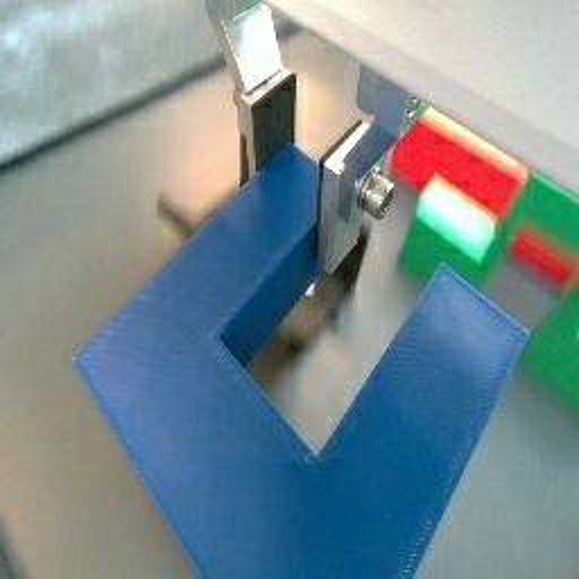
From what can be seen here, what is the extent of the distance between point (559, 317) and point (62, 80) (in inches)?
16.43

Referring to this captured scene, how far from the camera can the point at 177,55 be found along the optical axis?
0.384 metres

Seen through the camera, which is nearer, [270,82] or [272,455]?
[272,455]

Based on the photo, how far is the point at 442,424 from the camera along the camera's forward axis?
0.338ft

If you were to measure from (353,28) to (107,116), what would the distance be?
0.343 meters

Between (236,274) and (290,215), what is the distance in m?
0.029

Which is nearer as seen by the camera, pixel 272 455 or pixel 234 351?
pixel 272 455

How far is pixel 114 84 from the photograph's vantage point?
1.131 feet

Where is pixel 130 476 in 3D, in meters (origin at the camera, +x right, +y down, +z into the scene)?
(-0.083, 0.076, 0.190)

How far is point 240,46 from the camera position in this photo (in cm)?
12.8

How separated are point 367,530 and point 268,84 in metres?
0.119

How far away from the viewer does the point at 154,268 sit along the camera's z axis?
26.2 centimetres

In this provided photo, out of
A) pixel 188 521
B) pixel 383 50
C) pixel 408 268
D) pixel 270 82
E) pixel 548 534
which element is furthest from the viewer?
pixel 408 268

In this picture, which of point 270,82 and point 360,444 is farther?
point 270,82

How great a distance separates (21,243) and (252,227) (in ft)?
0.736

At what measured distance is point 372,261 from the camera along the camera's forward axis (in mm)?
281

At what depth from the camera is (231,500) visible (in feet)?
0.311

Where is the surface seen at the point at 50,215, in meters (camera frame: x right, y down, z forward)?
(-0.185, -0.044, 0.279)

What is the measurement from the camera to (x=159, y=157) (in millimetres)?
325

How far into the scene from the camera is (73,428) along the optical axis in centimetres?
20.0

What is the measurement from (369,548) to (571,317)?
197mm

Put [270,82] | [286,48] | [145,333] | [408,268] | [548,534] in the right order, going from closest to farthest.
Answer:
[145,333], [270,82], [548,534], [408,268], [286,48]

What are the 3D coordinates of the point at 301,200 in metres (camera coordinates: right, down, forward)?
(0.008, -0.027, 0.141)
